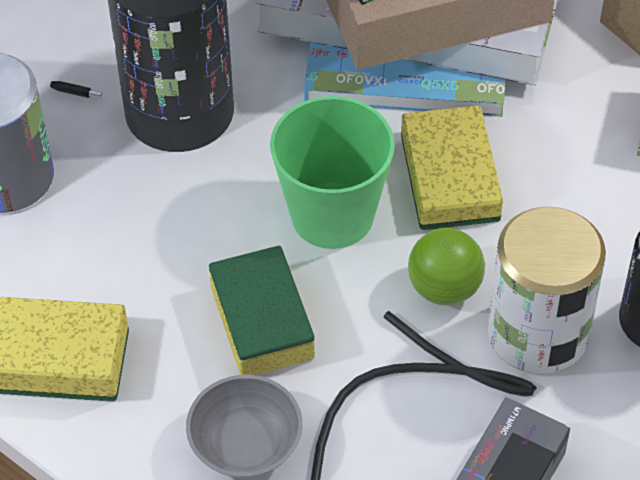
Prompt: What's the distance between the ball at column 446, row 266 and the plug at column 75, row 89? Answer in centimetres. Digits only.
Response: 36

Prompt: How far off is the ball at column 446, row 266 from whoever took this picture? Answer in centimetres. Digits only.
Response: 130

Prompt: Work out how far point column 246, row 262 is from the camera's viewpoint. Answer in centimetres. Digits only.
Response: 133

